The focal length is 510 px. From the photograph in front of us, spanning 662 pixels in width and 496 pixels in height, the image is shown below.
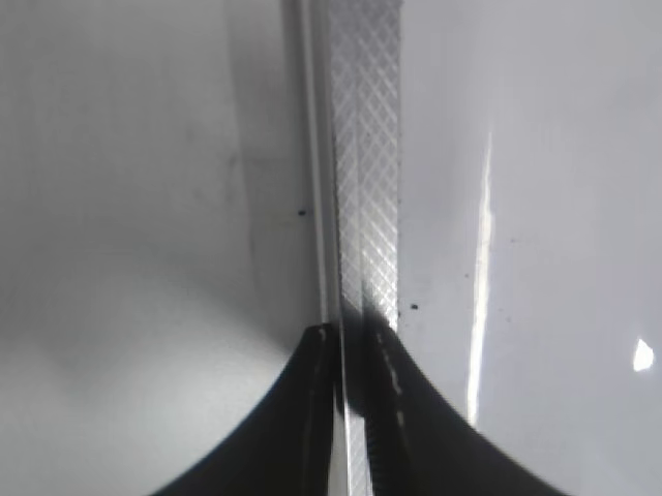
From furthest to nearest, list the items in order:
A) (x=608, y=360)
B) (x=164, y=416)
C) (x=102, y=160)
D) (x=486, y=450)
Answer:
1. (x=608, y=360)
2. (x=164, y=416)
3. (x=102, y=160)
4. (x=486, y=450)

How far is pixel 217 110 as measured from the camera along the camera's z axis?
10.1cm

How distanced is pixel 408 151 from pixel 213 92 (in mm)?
43

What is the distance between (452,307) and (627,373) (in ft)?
0.219

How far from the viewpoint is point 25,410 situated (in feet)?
0.374

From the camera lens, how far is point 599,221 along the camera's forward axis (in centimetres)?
13.3

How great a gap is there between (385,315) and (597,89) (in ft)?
0.237

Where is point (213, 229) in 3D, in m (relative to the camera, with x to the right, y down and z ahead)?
(-0.025, 0.000, 0.109)

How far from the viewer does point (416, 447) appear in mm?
72

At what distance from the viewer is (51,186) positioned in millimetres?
102

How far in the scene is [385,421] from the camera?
0.086 m

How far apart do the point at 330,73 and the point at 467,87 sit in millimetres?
32

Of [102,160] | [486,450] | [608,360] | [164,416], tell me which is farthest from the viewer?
[608,360]

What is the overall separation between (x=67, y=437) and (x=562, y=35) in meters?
0.144

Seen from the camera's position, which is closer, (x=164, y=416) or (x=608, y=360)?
(x=164, y=416)

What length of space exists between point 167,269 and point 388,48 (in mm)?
64

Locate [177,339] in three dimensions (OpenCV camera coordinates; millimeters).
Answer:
(-35, 25, 116)

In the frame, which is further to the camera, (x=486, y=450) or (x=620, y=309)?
(x=620, y=309)

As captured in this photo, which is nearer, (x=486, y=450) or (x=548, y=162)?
(x=486, y=450)

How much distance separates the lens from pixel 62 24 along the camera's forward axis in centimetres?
9.0

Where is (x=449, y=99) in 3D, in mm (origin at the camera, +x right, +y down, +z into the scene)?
(26, -29, 111)

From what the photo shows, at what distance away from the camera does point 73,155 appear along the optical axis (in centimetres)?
9.9

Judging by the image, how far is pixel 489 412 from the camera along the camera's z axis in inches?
5.83
